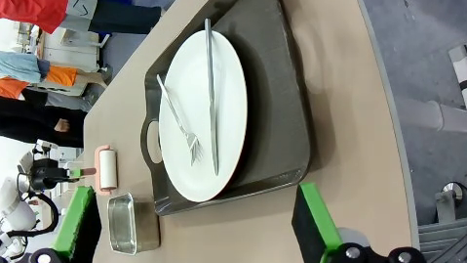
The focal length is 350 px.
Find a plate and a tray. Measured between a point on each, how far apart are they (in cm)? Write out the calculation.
Plate: pixel (197, 182), depth ≈ 52.4 cm
Tray: pixel (245, 11), depth ≈ 47.2 cm
Difference in the image plane ≈ 25.4 cm
Depth difference = 52.4 − 47.2 = 5.2 cm
Distance = √(difference in the image plane² + depth difference²) = √(25.4² + 5.2²) = 25.9 cm
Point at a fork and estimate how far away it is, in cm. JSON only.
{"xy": [193, 142], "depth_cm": 54.7}
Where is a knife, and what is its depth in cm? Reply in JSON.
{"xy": [208, 22], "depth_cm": 51.1}
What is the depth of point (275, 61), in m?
0.418
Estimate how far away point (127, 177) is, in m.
0.847
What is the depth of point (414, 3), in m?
1.019
